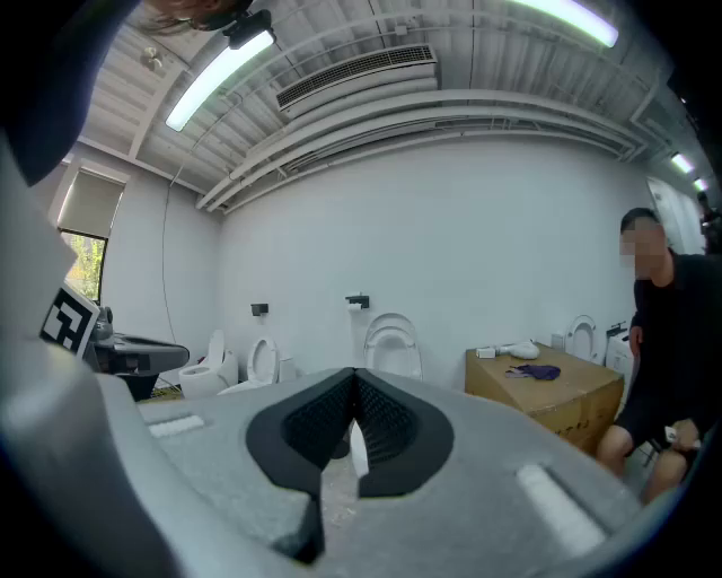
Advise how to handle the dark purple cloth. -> Pinch a raised fold of the fabric gently and lift it straight up.
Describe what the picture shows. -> A wide-angle view past a gripper's jaws shows a white-walled room with several toilets, a cardboard box with items on top, and a person in dark clothes on the right.
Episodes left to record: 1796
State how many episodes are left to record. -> 1796 episodes
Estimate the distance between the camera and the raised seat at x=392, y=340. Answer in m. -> 1.08 meters.
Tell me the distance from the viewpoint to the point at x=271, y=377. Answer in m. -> 1.17 meters.
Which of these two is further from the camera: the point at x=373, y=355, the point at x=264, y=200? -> The point at x=264, y=200.
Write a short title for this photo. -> Gripper in a Room of Toilets
